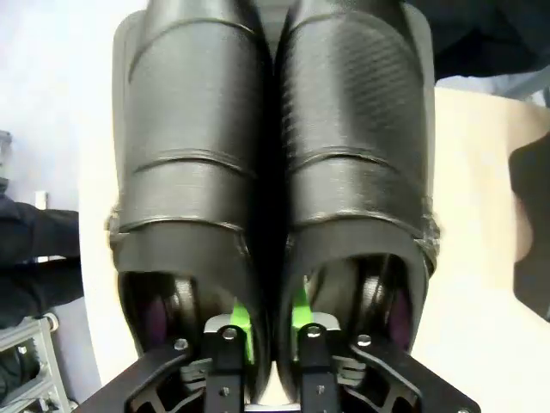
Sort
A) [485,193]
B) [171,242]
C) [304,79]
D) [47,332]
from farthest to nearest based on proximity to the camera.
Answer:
1. [47,332]
2. [485,193]
3. [304,79]
4. [171,242]

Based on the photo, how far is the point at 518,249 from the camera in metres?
0.276

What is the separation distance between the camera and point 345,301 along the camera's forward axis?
14.2 centimetres

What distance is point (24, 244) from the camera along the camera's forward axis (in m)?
0.670

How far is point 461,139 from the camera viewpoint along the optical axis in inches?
11.15

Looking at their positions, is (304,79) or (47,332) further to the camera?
(47,332)

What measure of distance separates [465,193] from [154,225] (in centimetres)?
30.0

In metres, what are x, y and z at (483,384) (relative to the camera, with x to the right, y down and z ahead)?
(0.251, 0.208, 0.272)

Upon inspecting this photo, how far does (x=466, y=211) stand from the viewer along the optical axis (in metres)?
0.281

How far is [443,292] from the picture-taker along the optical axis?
0.279 m

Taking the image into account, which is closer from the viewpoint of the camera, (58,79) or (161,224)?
(161,224)

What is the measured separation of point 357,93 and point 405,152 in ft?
0.101

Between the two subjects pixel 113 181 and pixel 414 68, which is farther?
pixel 113 181

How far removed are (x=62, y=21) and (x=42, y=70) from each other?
11.85 inches

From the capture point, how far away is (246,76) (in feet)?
0.407

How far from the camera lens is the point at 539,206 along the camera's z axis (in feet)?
0.781

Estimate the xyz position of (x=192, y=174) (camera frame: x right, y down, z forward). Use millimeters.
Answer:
(-29, -13, 108)

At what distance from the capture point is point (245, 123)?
121 mm

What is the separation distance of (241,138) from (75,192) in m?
1.321

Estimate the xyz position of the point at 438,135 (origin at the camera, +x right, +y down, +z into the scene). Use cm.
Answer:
(16.8, -7.8, 28.4)

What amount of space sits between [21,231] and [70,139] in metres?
0.643

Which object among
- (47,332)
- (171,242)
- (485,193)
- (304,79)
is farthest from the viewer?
(47,332)

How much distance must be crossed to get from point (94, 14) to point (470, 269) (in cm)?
176.3
